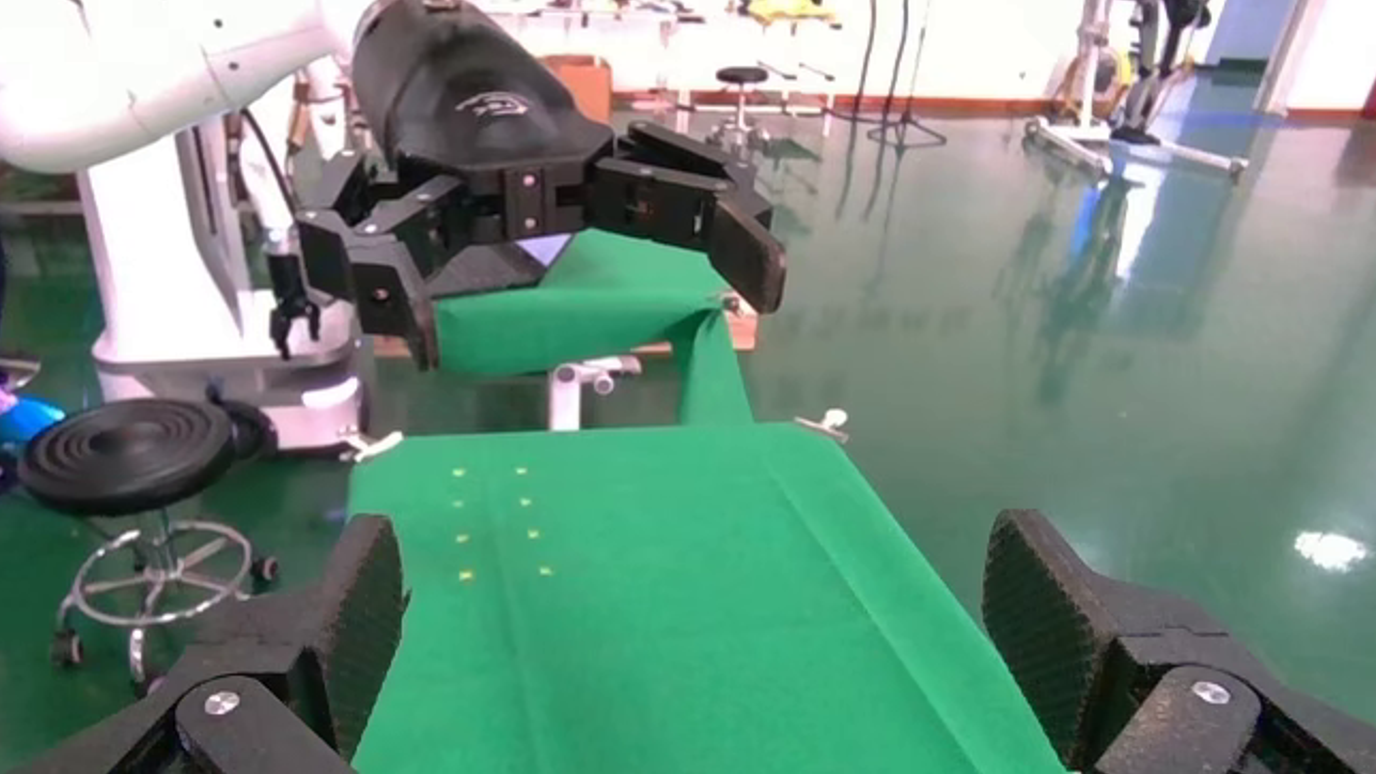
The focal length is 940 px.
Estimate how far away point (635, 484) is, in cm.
104.1
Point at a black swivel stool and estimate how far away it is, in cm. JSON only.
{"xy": [129, 454], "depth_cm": 144.8}
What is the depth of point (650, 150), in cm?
32.4
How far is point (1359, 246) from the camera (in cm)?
340.8
